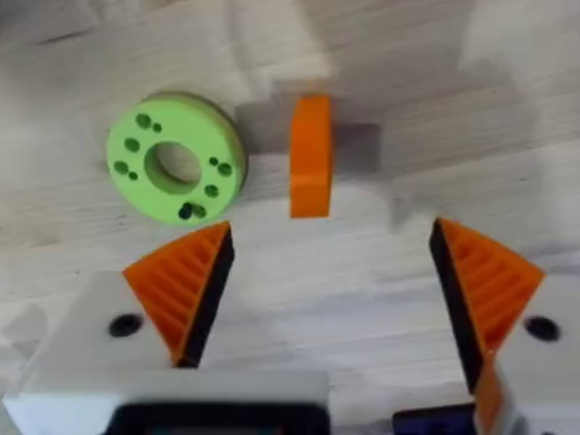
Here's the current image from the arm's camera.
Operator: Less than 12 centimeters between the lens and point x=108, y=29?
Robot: no
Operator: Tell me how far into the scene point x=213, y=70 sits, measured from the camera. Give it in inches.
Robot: 11.1 inches
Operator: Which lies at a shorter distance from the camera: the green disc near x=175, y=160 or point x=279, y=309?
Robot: the green disc near x=175, y=160
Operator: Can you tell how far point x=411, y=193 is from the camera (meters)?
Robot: 0.307 meters
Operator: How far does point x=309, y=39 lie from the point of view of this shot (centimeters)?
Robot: 26.6 centimeters
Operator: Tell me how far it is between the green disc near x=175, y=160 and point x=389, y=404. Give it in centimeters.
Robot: 29.6 centimeters
